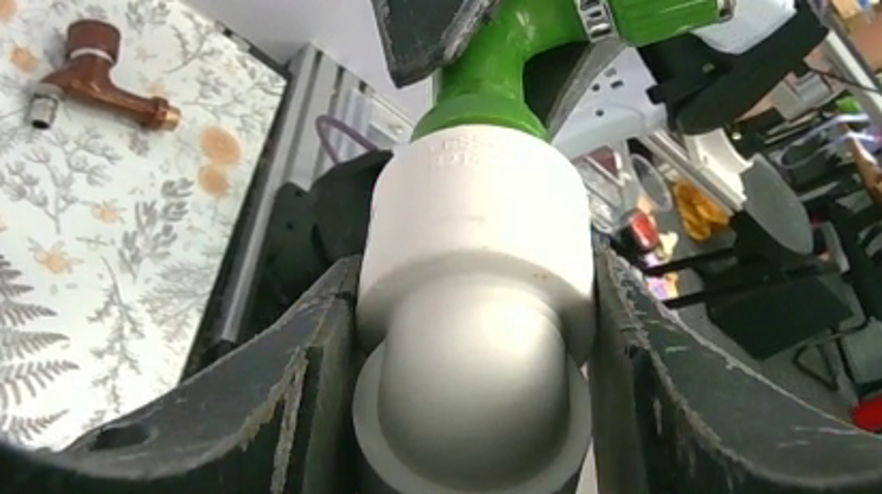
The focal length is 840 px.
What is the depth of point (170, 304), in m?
0.589
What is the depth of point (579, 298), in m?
0.120
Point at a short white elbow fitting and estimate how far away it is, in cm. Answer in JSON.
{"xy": [476, 270], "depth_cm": 12.0}
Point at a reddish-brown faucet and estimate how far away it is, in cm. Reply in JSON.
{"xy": [90, 39], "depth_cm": 62.5}
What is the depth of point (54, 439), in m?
0.481
